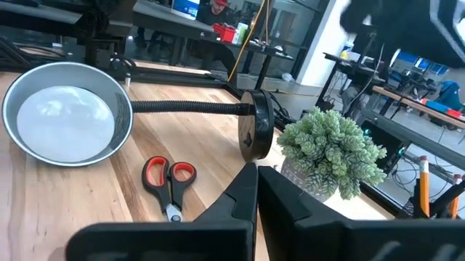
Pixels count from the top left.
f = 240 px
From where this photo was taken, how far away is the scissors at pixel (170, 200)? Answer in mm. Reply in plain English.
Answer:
Somewhere near 286 mm.
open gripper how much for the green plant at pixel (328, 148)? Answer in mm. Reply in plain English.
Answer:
Somewhere near 97 mm.
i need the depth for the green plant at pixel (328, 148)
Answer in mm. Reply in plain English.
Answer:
About 320 mm from the camera.
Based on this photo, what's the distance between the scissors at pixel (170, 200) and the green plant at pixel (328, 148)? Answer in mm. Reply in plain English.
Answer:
Straight line: 217 mm.
